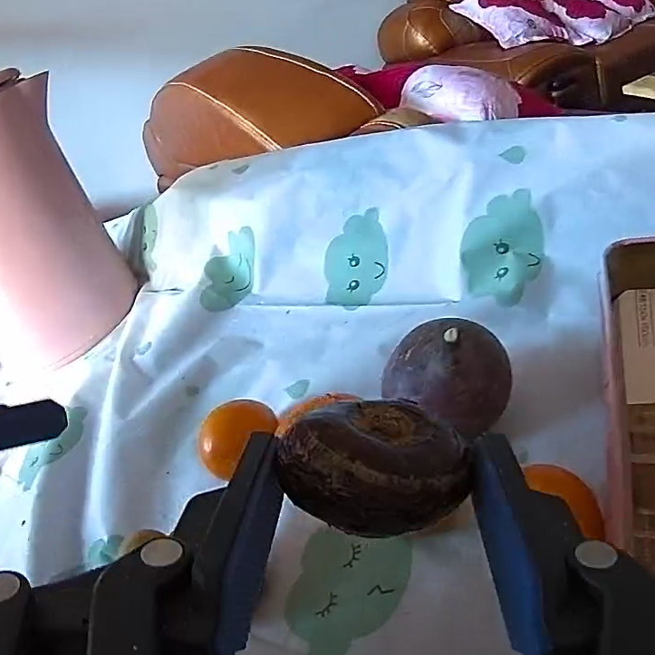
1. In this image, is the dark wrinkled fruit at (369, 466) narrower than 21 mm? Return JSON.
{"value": false}
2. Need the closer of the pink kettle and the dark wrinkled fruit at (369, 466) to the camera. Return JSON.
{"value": "dark wrinkled fruit"}
